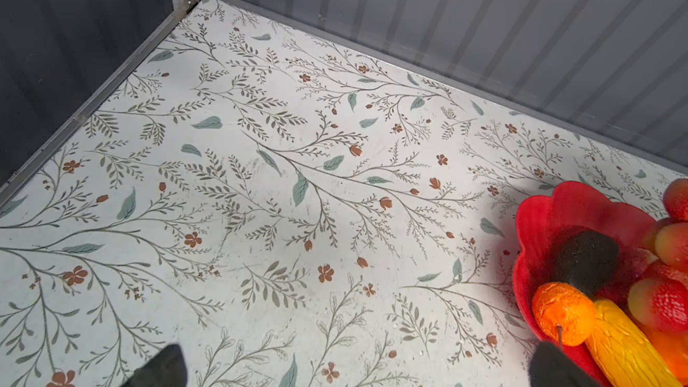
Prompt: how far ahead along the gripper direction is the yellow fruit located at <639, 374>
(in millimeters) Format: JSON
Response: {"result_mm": 132}

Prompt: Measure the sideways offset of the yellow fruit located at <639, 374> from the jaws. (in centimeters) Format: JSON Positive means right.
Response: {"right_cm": 25.3}

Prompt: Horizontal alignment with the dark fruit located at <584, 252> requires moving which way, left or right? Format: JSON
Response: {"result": "right"}

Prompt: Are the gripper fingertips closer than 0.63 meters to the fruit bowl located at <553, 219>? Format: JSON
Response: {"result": true}

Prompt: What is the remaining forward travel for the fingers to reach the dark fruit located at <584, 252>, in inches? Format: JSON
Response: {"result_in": 8.6}

